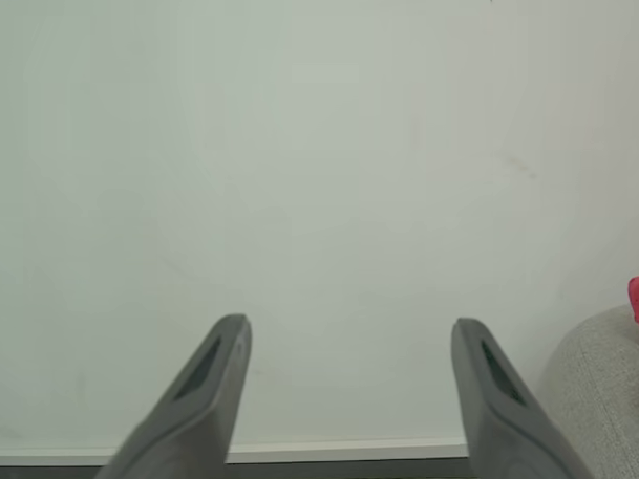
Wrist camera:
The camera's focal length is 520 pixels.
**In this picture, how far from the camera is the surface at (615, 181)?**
Roughly 509 mm.

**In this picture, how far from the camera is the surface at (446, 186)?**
Roughly 548 mm.

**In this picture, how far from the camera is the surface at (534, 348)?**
Roughly 592 mm.

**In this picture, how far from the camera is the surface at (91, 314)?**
Roughly 706 mm.

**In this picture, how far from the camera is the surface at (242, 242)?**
Roughly 620 mm.

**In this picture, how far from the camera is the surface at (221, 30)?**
Roughly 542 mm.

